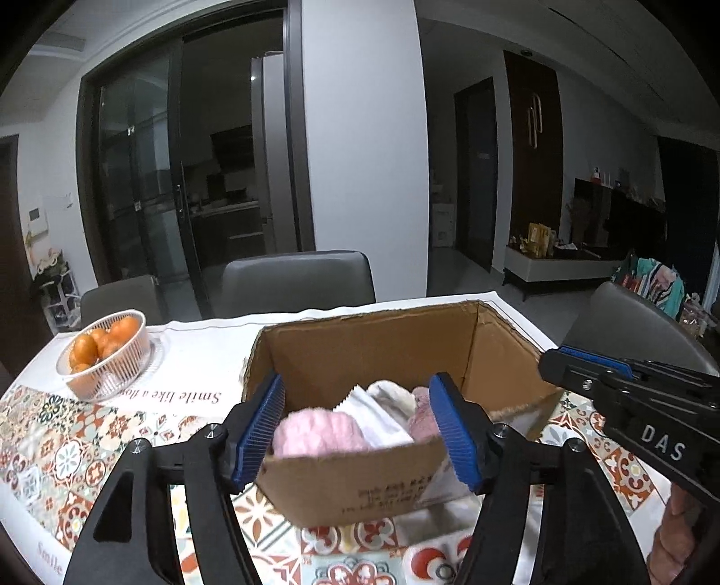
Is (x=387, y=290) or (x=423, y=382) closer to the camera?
(x=423, y=382)

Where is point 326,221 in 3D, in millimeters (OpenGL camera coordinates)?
(-150, 416, -1308)

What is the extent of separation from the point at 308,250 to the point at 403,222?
50.7 cm

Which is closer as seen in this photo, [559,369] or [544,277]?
[559,369]

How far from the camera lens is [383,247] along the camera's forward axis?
1.40 meters

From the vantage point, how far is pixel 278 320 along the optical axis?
56.8 cm

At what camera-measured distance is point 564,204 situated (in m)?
2.04

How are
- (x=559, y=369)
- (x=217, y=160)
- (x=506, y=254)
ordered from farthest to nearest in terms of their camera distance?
(x=217, y=160) → (x=506, y=254) → (x=559, y=369)

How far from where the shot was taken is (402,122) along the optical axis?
43.67 inches

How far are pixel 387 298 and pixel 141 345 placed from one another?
126.6cm

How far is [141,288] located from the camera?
1.951 ft

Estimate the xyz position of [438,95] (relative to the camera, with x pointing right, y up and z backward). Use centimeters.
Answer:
(107.1, 274.7, -271.6)

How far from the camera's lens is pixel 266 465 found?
0.424 ft

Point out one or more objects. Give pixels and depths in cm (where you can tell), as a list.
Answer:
- white cloth (378, 414): 24.9 cm
- patterned tablecloth (68, 441)
- open cardboard box (360, 477): 14.8 cm
- pink fluffy cloth (315, 434): 18.5 cm

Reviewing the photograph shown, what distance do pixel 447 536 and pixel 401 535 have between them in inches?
1.75

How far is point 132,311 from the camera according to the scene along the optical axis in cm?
48.6

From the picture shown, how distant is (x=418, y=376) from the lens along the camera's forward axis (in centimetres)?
30.9

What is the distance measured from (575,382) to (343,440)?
0.534 feet
